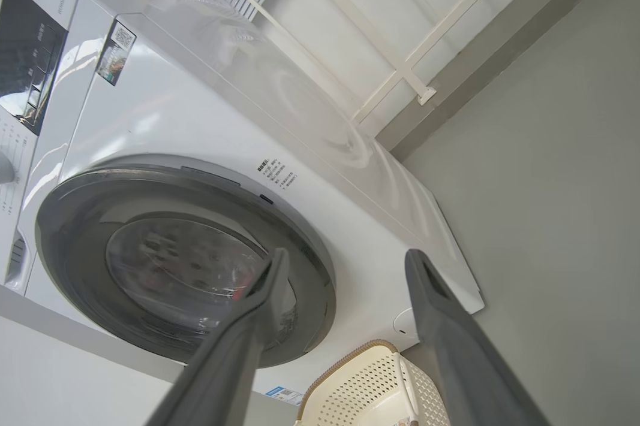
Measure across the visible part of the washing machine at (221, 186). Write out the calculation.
Real size: about 65.8 cm
Endpoints: (149, 351), (281, 53)
Apparent size = sqrt((281 - 149)^2 + (351 - 53)^2) = 326 px
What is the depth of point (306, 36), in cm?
115.0
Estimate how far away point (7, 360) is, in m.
1.43
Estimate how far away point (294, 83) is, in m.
0.58
